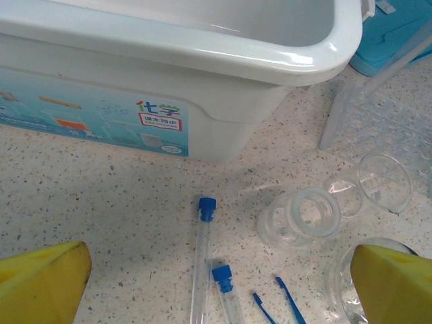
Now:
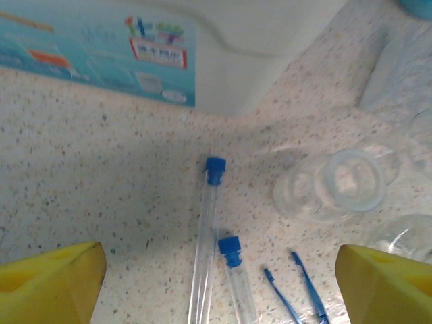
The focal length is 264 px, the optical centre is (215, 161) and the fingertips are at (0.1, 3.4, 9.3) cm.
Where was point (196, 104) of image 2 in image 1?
[189, 155]
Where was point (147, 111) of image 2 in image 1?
[148, 160]
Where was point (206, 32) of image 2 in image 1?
[196, 109]
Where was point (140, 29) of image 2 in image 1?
[147, 108]
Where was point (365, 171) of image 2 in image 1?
[324, 204]
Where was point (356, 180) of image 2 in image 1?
[319, 212]
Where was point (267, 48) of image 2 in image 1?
[239, 119]
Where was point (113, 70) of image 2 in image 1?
[122, 132]
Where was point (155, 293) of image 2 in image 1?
[158, 321]
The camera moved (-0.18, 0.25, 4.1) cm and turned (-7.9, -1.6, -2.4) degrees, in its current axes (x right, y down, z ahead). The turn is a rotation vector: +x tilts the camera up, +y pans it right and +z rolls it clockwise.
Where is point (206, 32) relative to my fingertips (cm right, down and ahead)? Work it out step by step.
In image 1: (196, 109)
Lens distortion: small
Without the rotation = (196, 109) rotated by (7.9, 1.6, 2.4) degrees = (206, 69)
Parallax in y = 69 - 32 = 37 px
Pixels from centre = 69 - 161 = -92 px
Depth = (focal length × move down - pixels from centre × move ahead) / parallax = (264 × 0.25 - (-92) × 4.1) / 37 = (66 - (-377.2)) / 37 = 443.2 / 37 = 12.0 cm
Right of the camera = (x - centre x) × depth / focal length = (206 - 215) × 12.0 / 264 = -0.4 cm
Down from the camera = (y - centre y) × depth / focal length = (32 - 161) × 12.0 / 264 = -5.9 cm
From the fingertips = (right, down, depth) - fingertips = (-0.4, -5.9, 12.0) - (0.1, 3.4, 9.3) = (-0.5, -9.3, 2.7) cm
Between the fingers? no
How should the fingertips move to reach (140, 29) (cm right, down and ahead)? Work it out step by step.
In image 1: (147, 108)
Lens distortion: small
Without the rotation = (147, 108) rotated by (7.9, 1.6, 2.4) degrees = (155, 67)
Parallax in y = 67 - 29 = 38 px
Pixels from centre = 67 - 161 = -94 px
Depth = (focal length × move down - pixels from centre × move ahead) / parallax = (264 × 0.25 - (-94) × 4.1) / 38 = (66 - (-385.4)) / 38 = 451.4 / 38 = 11.9 cm
Right of the camera = (x - centre x) × depth / focal length = (140 - 215) × 11.9 / 264 = -3.4 cm
Down from the camera = (y - centre y) × depth / focal length = (29 - 161) × 11.9 / 264 = -6.0 cm
From the fingertips = (right, down, depth) - fingertips = (-3.4, -6.0, 11.9) - (0.1, 3.4, 9.3) = (-3.5, -9.4, 2.6) cm
Between the fingers? no
